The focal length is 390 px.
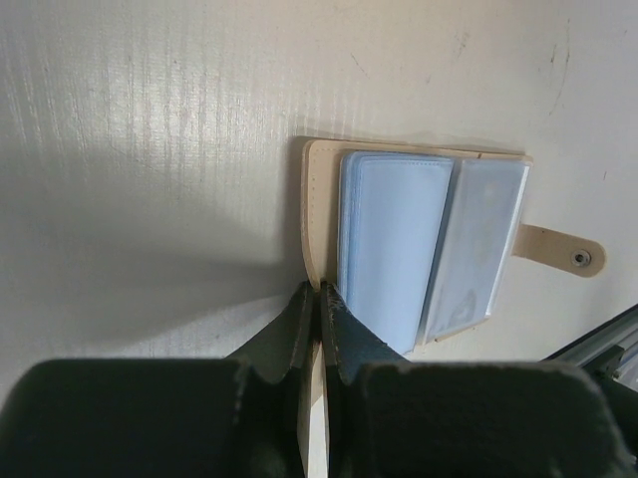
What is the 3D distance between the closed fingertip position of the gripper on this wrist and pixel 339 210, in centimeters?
3.2

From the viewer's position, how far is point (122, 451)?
0.095 ft

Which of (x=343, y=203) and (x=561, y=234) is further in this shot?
(x=561, y=234)

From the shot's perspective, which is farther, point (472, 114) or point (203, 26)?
point (472, 114)

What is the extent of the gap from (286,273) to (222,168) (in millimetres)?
46

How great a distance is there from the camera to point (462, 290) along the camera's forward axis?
20.6cm

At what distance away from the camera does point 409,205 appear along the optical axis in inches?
6.12

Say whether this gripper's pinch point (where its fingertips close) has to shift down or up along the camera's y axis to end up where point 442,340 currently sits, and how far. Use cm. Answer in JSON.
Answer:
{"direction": "down", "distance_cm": 3.6}

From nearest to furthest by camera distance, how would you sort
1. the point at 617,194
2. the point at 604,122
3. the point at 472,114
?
the point at 472,114
the point at 604,122
the point at 617,194

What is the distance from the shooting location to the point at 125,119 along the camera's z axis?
9.7cm

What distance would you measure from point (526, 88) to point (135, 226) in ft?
0.63

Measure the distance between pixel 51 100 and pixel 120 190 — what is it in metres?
0.03

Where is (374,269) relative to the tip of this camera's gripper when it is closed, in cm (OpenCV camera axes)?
(2.2, -0.8, 0.6)

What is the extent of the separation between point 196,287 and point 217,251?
13mm

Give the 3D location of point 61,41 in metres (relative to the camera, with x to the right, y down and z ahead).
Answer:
(-0.057, -0.045, 0.085)

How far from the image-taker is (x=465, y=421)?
0.099ft

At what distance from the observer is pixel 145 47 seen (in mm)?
94

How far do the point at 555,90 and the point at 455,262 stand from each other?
0.11 metres

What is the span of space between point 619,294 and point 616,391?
0.348ft

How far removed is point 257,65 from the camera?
0.11m

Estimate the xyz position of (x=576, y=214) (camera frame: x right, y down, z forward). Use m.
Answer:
(0.187, -0.023, 0.285)

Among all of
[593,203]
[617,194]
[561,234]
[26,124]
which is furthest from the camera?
[617,194]

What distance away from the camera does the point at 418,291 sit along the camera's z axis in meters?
0.18

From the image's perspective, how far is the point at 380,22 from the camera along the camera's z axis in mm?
131

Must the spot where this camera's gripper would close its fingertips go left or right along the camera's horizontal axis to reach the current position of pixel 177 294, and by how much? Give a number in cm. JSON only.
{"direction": "left", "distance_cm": 4.3}

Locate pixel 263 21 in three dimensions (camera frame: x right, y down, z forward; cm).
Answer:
(-1.6, -6.3, 10.9)

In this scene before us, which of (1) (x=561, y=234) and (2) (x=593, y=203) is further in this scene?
(2) (x=593, y=203)
